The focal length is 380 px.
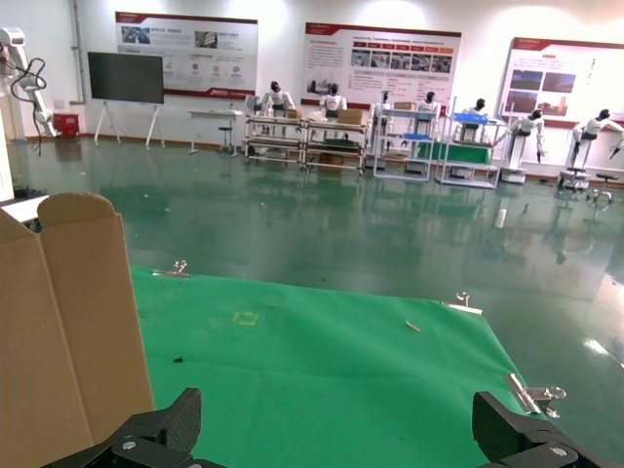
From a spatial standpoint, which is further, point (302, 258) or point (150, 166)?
point (150, 166)

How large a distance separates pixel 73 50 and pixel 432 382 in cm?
801.1

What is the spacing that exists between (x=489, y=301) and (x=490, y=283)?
27.9 centimetres

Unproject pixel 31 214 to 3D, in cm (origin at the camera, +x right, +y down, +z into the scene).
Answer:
(-200.5, -16.0, 268.2)

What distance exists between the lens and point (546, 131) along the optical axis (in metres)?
5.463

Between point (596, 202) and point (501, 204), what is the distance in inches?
56.21

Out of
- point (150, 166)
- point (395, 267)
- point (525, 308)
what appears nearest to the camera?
point (525, 308)

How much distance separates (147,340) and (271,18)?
21.255 ft

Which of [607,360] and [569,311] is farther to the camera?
[569,311]

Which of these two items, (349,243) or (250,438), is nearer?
(250,438)

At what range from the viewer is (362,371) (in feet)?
1.805

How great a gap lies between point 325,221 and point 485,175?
3.180m

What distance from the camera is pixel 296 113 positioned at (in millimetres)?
6003

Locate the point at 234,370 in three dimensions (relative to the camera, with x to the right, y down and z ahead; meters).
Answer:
(-0.111, 0.186, 0.530)

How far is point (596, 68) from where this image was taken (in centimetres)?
518.3

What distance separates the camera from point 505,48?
5.412 meters

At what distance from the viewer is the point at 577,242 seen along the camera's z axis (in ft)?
11.719

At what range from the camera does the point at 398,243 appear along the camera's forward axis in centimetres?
326.3

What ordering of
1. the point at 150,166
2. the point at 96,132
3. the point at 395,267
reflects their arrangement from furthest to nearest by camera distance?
1. the point at 96,132
2. the point at 150,166
3. the point at 395,267

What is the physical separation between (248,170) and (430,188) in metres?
2.561

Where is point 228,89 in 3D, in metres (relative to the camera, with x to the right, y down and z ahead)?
(-1.430, -2.466, 6.372)

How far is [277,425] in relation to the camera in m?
0.442

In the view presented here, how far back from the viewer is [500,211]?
4337mm
